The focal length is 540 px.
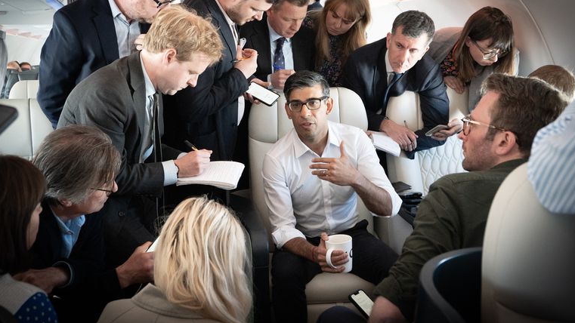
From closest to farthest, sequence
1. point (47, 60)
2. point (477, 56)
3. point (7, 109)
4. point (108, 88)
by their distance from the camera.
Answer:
point (7, 109)
point (108, 88)
point (47, 60)
point (477, 56)

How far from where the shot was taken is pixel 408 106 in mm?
3209

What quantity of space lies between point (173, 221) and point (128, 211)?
1032mm

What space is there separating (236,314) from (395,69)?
2.06 metres

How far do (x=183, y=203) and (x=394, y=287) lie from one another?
633 millimetres

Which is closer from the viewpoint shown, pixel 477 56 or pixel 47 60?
pixel 47 60

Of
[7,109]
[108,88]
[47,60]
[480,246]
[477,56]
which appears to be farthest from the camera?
[477,56]

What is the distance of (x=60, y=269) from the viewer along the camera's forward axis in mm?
1771

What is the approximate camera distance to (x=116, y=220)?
2289 mm

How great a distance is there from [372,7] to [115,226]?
4453mm

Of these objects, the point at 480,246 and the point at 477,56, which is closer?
the point at 480,246

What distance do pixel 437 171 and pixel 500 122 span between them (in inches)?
63.6

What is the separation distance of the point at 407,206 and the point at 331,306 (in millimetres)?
741

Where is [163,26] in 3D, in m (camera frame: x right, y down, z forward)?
(-0.51, -0.56, 2.22)

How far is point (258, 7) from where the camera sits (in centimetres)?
279

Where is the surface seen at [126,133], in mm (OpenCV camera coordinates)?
(-679, -120, 2272)

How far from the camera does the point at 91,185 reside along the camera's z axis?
1.80 m

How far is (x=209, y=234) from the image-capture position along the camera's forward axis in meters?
1.38

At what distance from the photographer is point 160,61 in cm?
225

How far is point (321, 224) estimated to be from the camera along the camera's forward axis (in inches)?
103

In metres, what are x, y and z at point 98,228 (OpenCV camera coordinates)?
(-0.72, 0.26, 2.05)

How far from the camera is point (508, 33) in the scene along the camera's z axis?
3.13 metres
